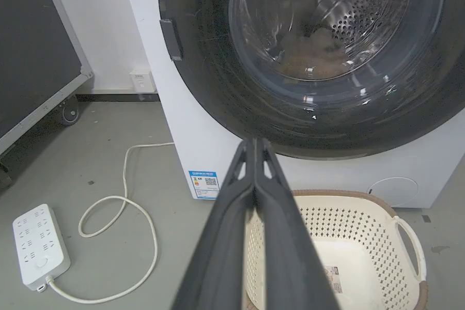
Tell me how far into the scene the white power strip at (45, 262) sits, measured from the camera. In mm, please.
I'd estimate 572 mm.
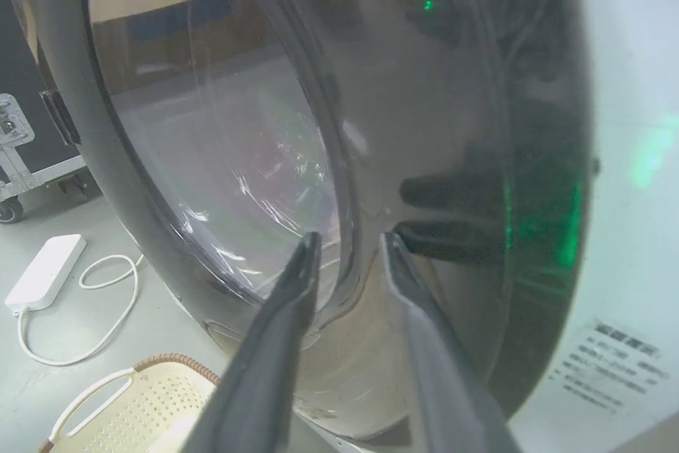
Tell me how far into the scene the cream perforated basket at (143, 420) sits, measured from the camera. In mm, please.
I'd estimate 466 mm.
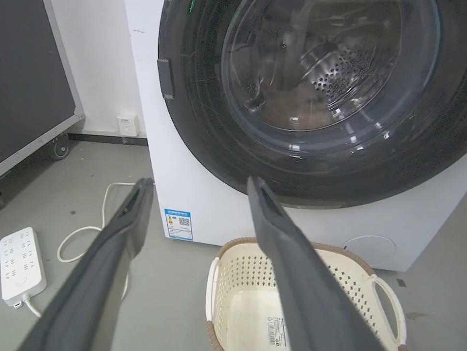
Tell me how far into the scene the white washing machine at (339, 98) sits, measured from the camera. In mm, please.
I'd estimate 397 mm.
